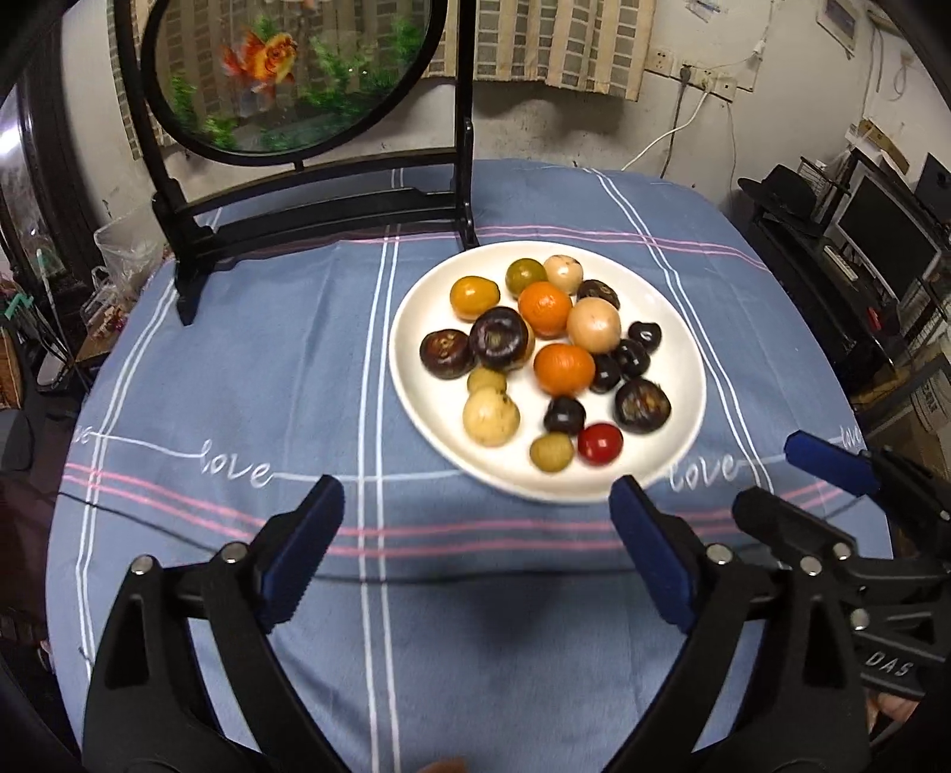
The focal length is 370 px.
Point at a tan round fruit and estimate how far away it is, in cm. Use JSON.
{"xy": [490, 414], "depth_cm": 22.7}
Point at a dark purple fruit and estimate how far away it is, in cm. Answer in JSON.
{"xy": [447, 358], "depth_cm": 26.7}
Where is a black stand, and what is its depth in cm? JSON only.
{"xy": [200, 248], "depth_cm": 33.1}
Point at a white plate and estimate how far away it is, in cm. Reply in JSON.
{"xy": [434, 404], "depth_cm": 26.2}
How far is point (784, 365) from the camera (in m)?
0.292
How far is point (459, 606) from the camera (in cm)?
19.4
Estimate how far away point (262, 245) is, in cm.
35.8
